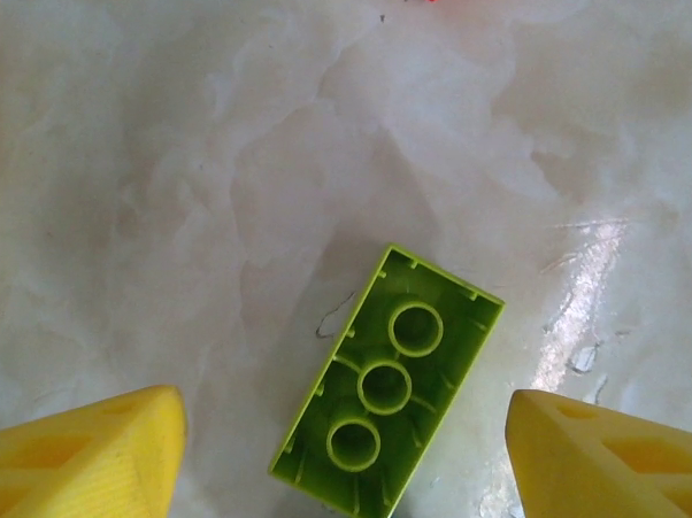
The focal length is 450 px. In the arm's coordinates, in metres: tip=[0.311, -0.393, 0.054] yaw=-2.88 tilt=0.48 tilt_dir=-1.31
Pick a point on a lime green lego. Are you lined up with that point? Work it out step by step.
Lime green lego: pixel (385, 397)
Where the gripper would land: (346, 381)
Error right in the picture ≈ 0.010 m
Error up in the picture ≈ -0.003 m
Picture right, in the arm's axes = (cos(yaw), sin(yaw)) = (cos(-2.88), sin(-2.88)) = (-0.966, -0.259)
Picture up, in the arm's axes = (-sin(yaw), cos(yaw)) = (0.259, -0.966)
Move = error right × picture right + error up × picture up = 0.010 × (-0.966, -0.259) + (-0.003) × (0.259, -0.966) = (-0.010, 0.000) m
Goal = tip + move = (0.311, -0.393) + (-0.010, 0.000) = (0.301, -0.393) m
Distance to move = √((-0.010)² + 0.000²) = 0.010 m
Lined up (within 0.02 m)? 0.010 < 0.02, so yes
